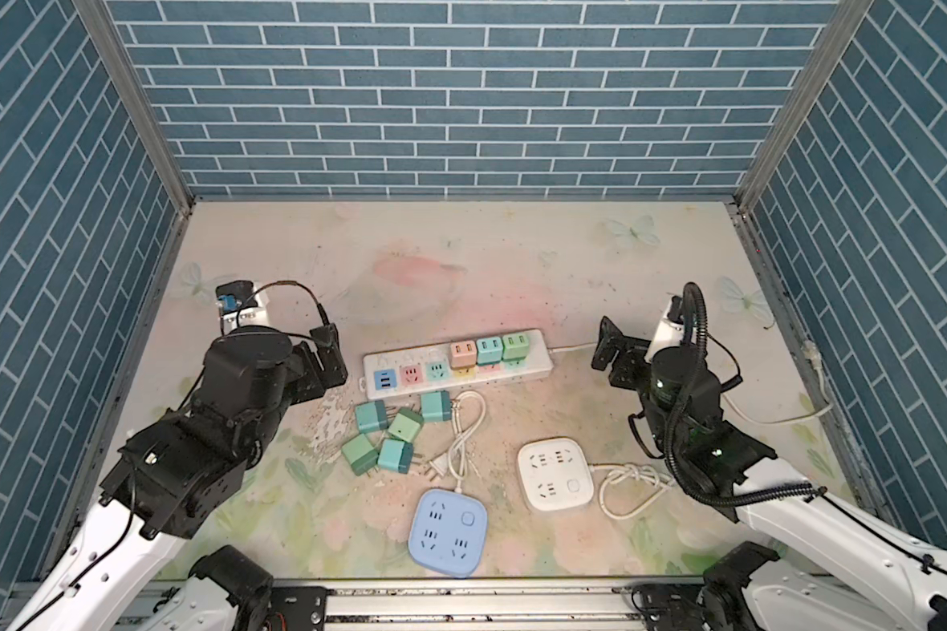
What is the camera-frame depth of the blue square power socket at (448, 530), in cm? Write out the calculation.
Opposite edges: (409, 522), (486, 539)
Real span: about 10.6 cm
Span in pixels = sqrt((486 - 409)^2 + (539 - 522)^2) = 79 px
Focal length: about 590 px
Distance from the camera = focal length * real span / span in pixels = 590 * 10.6 / 79 = 79.2 cm
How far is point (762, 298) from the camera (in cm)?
109.3
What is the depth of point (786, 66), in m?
1.039
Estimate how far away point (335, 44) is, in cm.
100.2
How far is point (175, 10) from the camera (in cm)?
95.3
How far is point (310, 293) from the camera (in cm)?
60.7
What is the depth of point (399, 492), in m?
0.857
